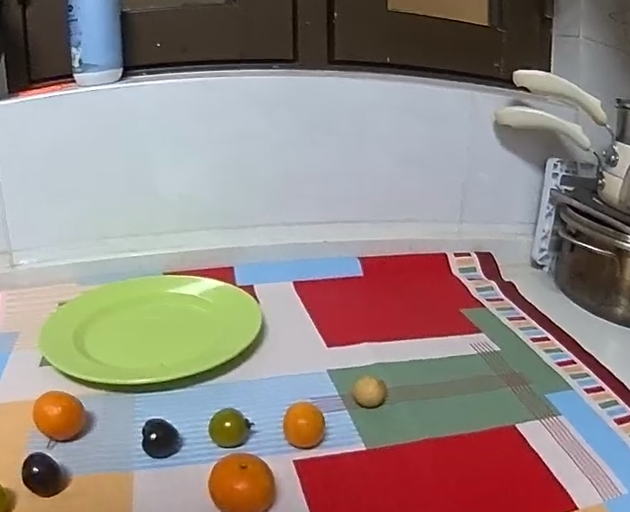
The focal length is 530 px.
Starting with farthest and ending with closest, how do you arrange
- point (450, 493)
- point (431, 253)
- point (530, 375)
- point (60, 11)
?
1. point (431, 253)
2. point (60, 11)
3. point (530, 375)
4. point (450, 493)

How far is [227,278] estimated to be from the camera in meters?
0.62

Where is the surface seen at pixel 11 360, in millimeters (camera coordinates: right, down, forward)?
(-295, 92, 452)

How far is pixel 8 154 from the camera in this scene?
0.54 meters

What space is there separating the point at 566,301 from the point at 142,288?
0.53 meters

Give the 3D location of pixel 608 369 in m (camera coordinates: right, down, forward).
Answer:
(0.313, 0.102, 0.492)

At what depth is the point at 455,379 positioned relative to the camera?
0.46m

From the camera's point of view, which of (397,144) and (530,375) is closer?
(530,375)

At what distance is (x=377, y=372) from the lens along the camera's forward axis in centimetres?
46.2

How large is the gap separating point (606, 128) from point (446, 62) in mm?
234

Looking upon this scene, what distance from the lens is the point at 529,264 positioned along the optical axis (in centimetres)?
75.2

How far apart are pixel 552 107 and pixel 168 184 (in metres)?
0.53

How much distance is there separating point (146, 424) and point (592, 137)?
0.68 metres

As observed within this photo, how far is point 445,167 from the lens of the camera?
2.257 ft

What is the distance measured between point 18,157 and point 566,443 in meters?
0.62

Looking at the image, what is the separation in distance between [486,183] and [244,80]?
0.35 metres

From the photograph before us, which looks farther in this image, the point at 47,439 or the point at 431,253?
the point at 431,253

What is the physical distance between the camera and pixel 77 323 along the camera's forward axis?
1.642 feet

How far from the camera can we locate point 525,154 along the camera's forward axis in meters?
0.71

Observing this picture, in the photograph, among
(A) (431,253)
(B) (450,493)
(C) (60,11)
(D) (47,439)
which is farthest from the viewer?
(A) (431,253)

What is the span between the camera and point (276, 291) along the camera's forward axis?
0.61 m

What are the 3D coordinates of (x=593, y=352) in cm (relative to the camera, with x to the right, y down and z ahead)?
(30.8, 9.0, 52.2)

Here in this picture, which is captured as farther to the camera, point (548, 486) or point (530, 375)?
point (530, 375)
